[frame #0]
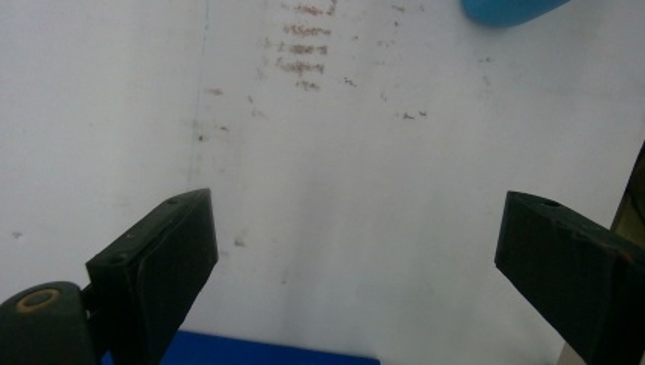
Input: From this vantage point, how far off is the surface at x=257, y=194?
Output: 0.226 meters
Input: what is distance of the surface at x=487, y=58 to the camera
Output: 0.211 meters
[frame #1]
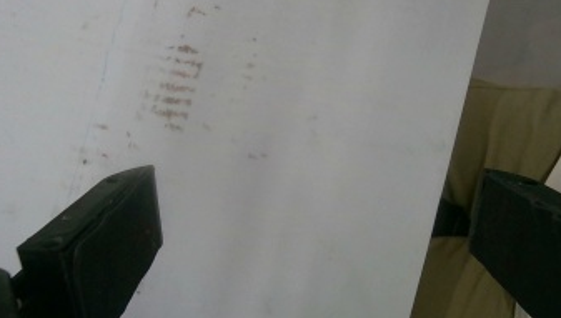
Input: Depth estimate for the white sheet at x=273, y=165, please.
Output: 0.301 meters
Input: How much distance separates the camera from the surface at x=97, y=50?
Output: 0.301 meters
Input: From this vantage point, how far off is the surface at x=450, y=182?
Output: 0.454 meters
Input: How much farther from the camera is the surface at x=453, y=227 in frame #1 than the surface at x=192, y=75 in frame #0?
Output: 0.273 meters
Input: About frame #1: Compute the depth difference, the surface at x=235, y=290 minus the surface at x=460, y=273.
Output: -0.124 meters
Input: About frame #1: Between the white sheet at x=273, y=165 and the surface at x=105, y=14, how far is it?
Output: 0.191 meters
